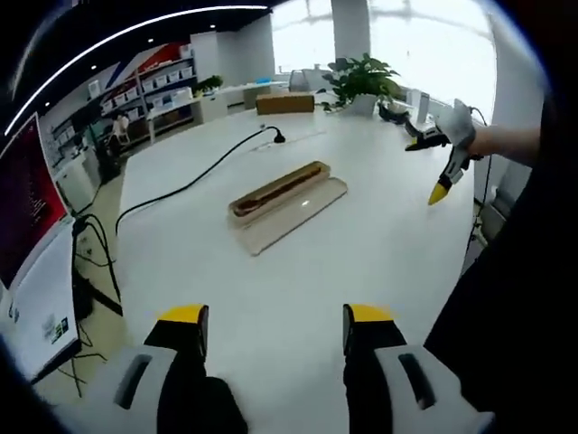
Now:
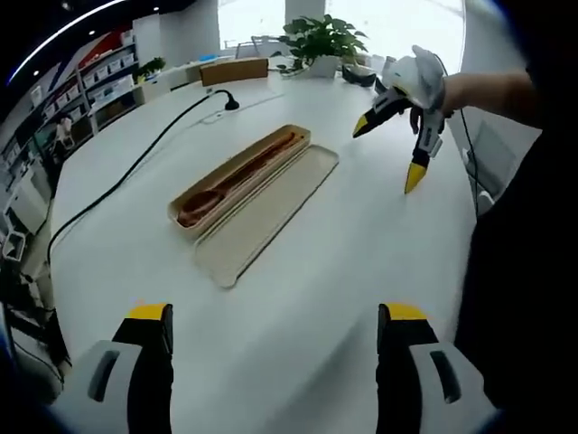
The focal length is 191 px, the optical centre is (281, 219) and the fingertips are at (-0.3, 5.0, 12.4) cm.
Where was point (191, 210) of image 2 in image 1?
[243, 208]
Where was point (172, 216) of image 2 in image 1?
[230, 210]
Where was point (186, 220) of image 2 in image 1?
[239, 213]
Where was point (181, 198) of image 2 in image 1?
[237, 201]
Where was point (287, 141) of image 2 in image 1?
[315, 173]
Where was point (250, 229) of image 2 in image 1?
[278, 224]
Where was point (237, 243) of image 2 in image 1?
[267, 231]
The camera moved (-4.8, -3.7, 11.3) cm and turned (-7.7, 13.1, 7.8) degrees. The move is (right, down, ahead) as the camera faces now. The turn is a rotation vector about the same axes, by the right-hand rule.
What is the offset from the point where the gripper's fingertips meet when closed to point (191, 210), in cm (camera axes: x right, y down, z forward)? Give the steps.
Same point in image 1: (243, 208)
Lens distortion: small
With the camera's turn undone = (243, 208) rotated by (7.7, -13.1, -7.8) degrees = (190, 189)
Shift in y = 189 - 210 = -21 px
Pixels from centre = 189 - 219 = -30 px
Depth = (focal length × move down - pixels from centre × move ahead) / shift = (191 × (-3.7) - (-30) × 11.3) / (-21) = (-706.7 - (-339)) / (-21) = -367.7 / (-21) = 17.5 cm
Right of the camera ≈ -8.9 cm
Down from the camera ≈ -0.9 cm
Offset = (right, down, depth) - fingertips = (-8.9, -0.9, 17.5) - (-0.3, 5.0, 12.4) = (-8.6, -5.9, 5.1) cm
Between the fingers? no
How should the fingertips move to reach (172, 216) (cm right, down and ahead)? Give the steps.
Same point in image 1: (230, 210)
Lens distortion: noticeable, but triangulation still works here
With the camera's turn undone = (230, 210) rotated by (7.7, -13.1, -7.8) degrees = (175, 193)
Shift in y = 193 - 216 = -23 px
Pixels from centre = 193 - 219 = -26 px
Depth = (focal length × move down - pixels from centre × move ahead) / shift = (191 × (-3.7) - (-26) × 11.3) / (-23) = (-706.7 - (-293.8)) / (-23) = -412.9 / (-23) = 18.0 cm
Right of the camera ≈ -11.7 cm
Down from the camera ≈ -0.3 cm
Offset = (right, down, depth) - fingertips = (-11.7, -0.3, 18.0) - (-0.3, 5.0, 12.4) = (-11.4, -5.3, 5.6) cm
Between the fingers? no
